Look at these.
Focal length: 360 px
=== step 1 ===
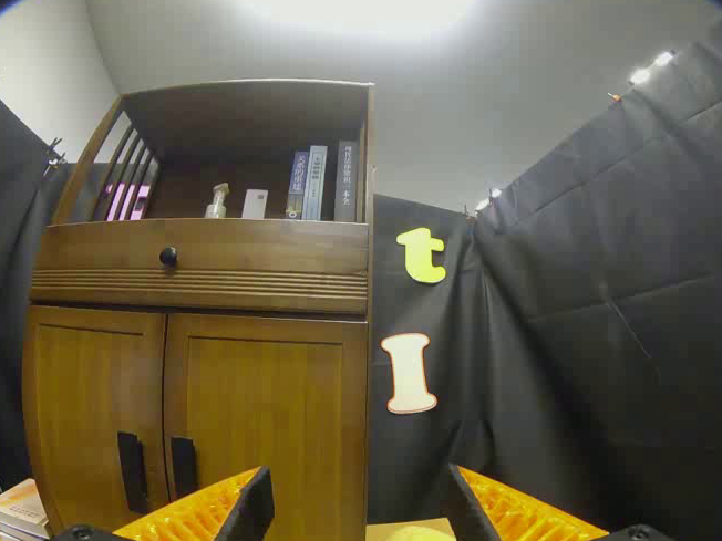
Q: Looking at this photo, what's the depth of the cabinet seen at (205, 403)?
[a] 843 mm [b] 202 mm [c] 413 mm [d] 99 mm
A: [c]
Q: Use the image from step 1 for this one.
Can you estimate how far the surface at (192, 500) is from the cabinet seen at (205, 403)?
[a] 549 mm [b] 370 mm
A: [b]
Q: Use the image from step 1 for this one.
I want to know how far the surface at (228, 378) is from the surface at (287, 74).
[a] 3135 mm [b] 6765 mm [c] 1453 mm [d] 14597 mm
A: [c]
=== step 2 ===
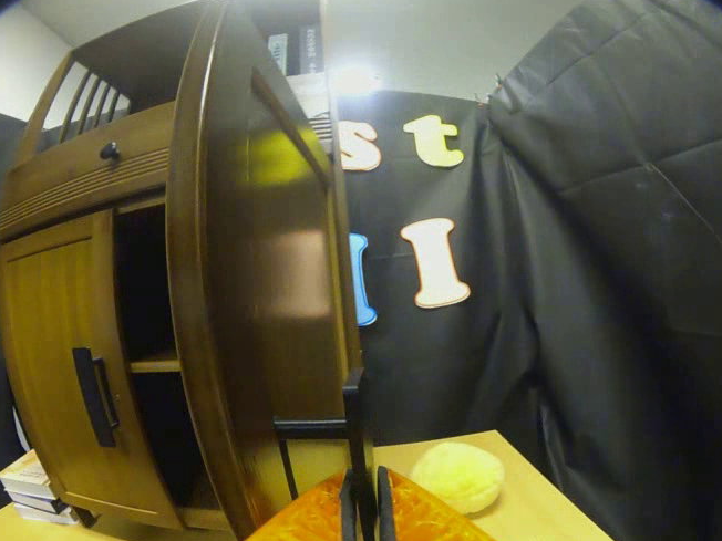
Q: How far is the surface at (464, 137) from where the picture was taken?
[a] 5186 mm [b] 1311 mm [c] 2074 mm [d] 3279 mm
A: [b]
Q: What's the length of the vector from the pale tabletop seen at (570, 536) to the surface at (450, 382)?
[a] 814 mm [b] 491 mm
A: [a]
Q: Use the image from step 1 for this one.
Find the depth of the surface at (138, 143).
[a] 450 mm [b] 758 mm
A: [b]
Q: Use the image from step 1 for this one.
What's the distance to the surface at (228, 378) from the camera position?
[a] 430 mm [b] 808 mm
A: [a]
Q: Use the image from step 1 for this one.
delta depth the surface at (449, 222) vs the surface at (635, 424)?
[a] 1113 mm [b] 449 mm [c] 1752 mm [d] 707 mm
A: [a]
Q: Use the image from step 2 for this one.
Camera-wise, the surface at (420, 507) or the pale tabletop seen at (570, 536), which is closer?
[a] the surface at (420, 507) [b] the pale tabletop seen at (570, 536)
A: [a]
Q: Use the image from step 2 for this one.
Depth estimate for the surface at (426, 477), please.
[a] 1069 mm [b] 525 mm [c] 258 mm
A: [b]
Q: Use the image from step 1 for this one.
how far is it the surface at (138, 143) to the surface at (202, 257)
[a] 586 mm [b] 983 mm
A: [a]
